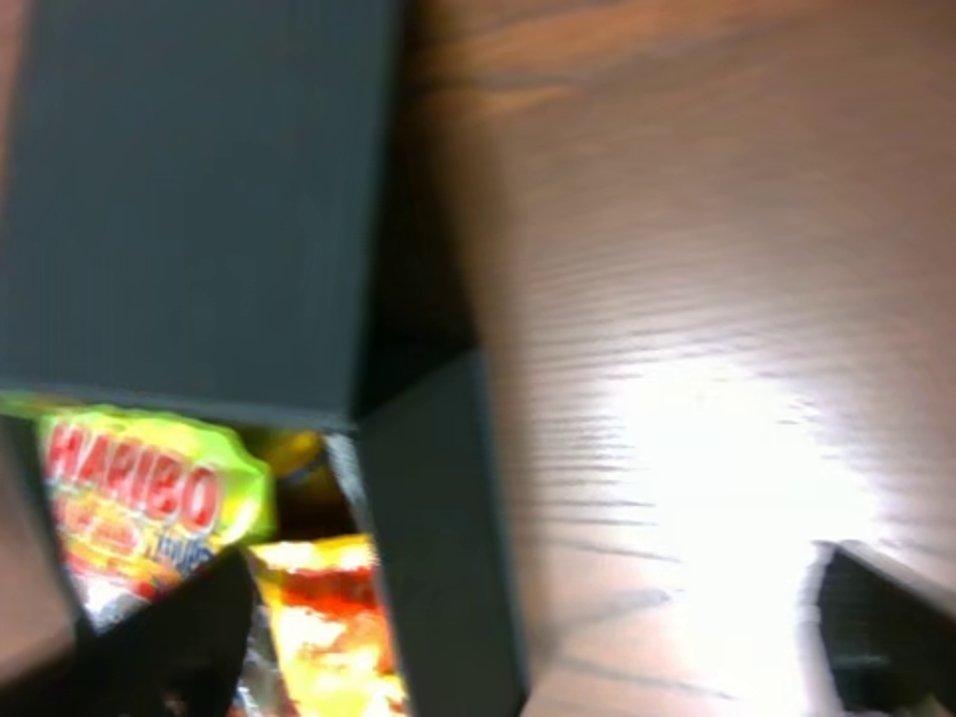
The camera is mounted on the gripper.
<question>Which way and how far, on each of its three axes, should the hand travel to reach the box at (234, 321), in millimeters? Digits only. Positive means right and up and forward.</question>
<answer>-86, 2, 104</answer>
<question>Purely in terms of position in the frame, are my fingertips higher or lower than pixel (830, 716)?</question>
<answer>higher</answer>
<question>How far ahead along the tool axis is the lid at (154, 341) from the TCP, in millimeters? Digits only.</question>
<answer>115</answer>
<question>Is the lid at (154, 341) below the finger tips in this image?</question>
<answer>no</answer>
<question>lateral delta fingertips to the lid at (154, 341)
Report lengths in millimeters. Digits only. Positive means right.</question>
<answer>-119</answer>
